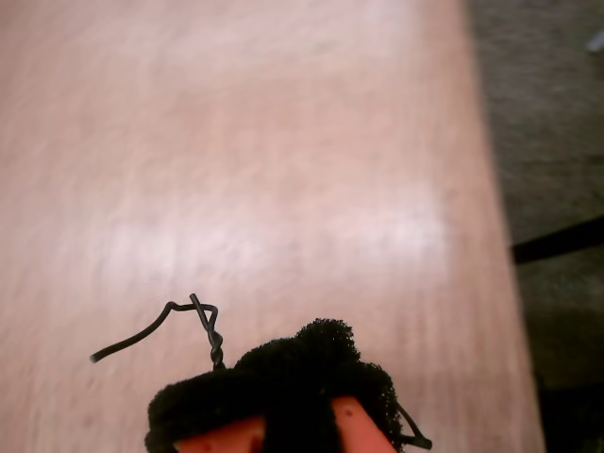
Let me know the depth of the spot at pixel [257, 214]. A rough figure will do. Write numbers in words. -> twelve centimetres
What's the camera's distance to the spot at pixel [126, 150]? A rough figure will do. Write numbers in words. -> thirteen centimetres
Guess how far the spot at pixel [65, 362] is from the lens. A rough figure will do. Write numbers in words. -> eleven centimetres
which is deeper the spot at pixel [243, 79] or the spot at pixel [461, 395] -> the spot at pixel [243, 79]
